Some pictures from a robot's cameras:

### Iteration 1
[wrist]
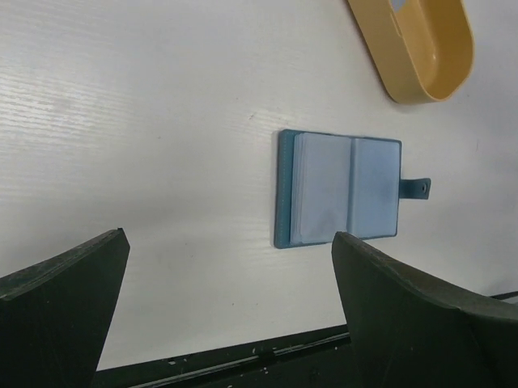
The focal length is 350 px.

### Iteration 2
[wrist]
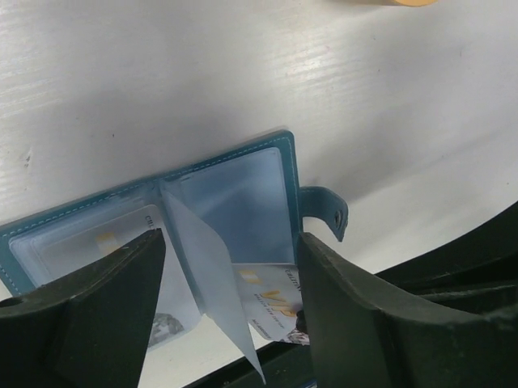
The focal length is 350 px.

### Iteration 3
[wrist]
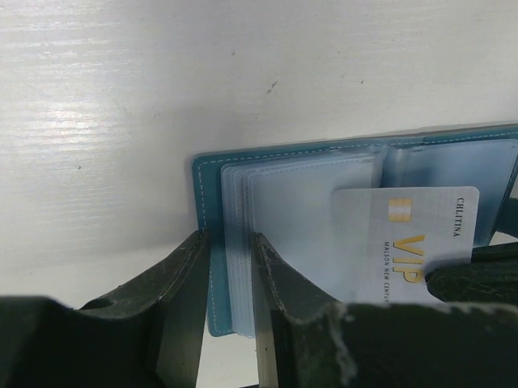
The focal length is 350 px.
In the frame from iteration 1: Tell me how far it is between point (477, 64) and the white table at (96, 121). 467 mm
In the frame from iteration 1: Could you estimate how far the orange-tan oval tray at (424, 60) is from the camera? 398 mm
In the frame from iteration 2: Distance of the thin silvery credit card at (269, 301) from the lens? 179 mm
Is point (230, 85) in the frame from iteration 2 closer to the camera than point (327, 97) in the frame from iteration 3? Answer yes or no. No
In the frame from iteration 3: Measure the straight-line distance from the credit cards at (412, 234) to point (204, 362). 140 mm
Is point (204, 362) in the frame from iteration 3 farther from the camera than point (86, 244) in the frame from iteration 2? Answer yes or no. Yes
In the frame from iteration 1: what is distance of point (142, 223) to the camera 247 mm
